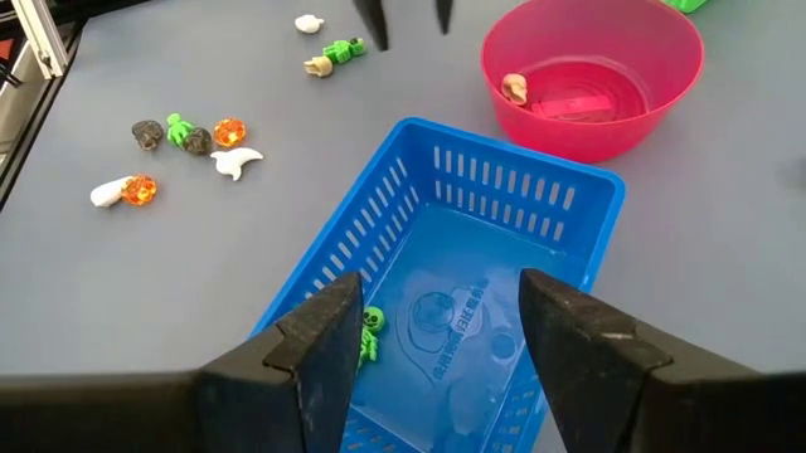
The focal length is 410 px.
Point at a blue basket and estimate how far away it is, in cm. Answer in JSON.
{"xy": [466, 209], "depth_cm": 24.0}
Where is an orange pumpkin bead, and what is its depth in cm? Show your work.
Position in the image: (139, 190)
Opposite edges: (131, 202), (147, 177)
Size in the image = sqrt((147 - 131)**2 + (202 - 177)**2) = 30 px
Real size ~ 2.2 cm
Depth = focal length * real size / size in the image = 410 * 2.2 / 30 = 30.1 cm
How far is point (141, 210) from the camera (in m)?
0.30
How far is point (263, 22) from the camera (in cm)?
40.2
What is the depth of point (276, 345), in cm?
6.7
